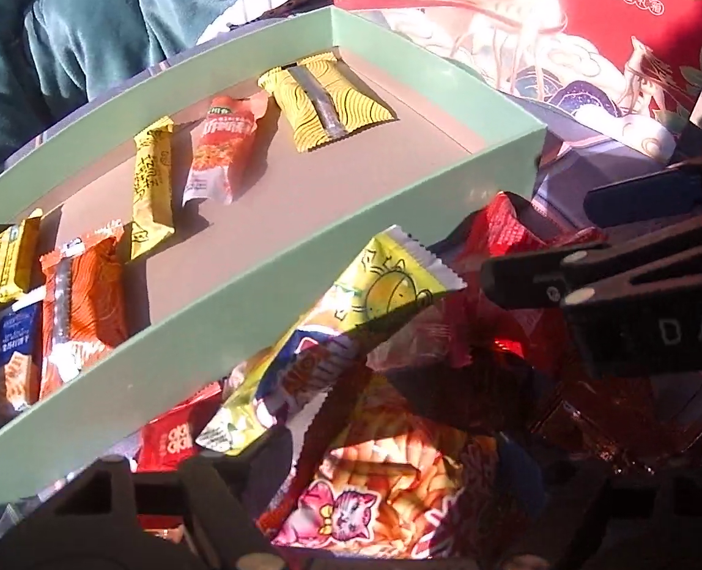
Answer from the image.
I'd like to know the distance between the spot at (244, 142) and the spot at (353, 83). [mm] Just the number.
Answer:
90
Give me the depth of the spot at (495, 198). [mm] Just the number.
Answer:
219
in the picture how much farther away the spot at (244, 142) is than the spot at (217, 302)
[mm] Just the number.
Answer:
123
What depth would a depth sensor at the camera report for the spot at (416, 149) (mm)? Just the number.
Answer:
290
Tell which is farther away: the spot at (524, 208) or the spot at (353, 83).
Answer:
spot at (353, 83)
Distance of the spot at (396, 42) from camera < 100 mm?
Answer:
no
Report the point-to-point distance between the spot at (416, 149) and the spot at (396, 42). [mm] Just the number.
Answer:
83
